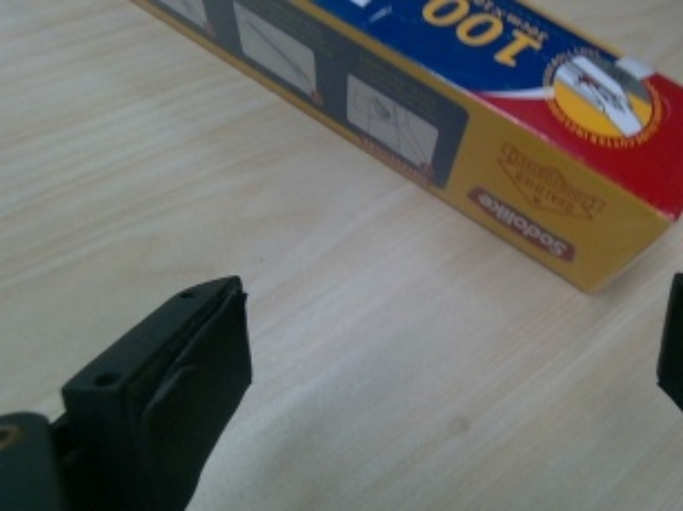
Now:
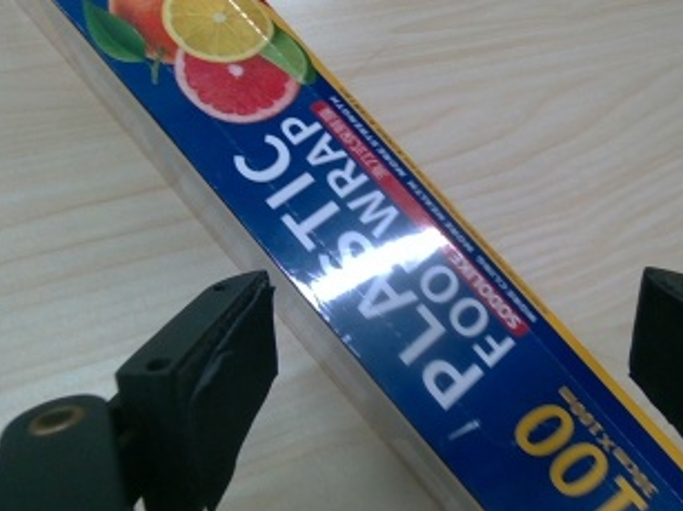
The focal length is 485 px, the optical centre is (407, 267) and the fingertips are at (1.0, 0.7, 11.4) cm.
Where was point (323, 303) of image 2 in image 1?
out of view
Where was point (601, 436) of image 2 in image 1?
[495, 9]
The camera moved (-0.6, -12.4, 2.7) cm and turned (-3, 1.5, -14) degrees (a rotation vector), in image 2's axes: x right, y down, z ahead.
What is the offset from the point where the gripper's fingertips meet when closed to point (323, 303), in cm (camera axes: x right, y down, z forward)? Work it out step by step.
Match in image 1: out of view, so can't triangulate
Estimated depth ≈ 11.9 cm
Right of the camera = (x - centre x) × depth / focal length = (323 - 407) × 11.9 / 485 = -2.1 cm
Down from the camera = (y - centre y) × depth / focal length = (303 - 267) × 11.9 / 485 = 0.9 cm
From the fingertips = (right, down, depth) - fingertips = (-2.1, 0.9, 11.9) - (1.0, 0.7, 11.4) = (-3.1, 0.2, 0.5) cm
Is that point where the fingertips would close? maybe
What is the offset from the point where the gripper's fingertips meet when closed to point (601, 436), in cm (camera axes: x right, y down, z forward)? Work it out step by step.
Match in image 1: (495, 9)
Lens distortion: small
Corrected for the turn = (495, 9) rotated by (3, -1.5, 14) degrees = (549, 6)
Disparity in y = 6 - 436 = -430 px
Pixels from centre = 6 - 267 = -261 px
Depth = (focal length × move down - pixels from centre × move ahead) / disparity = (485 × (-12.4) - (-261) × 2.7) / (-430) = (-6014 - (-704.7)) / (-430) = -5309.3 / (-430) = 12.3 cm
Right of the camera = (x - centre x) × depth / focal length = (601 - 407) × 12.3 / 485 = 4.9 cm
Down from the camera = (y - centre y) × depth / focal length = (436 - 267) × 12.3 / 485 = 4.3 cm
From the fingertips = (right, down, depth) - fingertips = (4.9, 4.3, 12.3) - (1.0, 0.7, 11.4) = (3.9, 3.6, 0.9) cm
Is that point where the fingertips would close? no
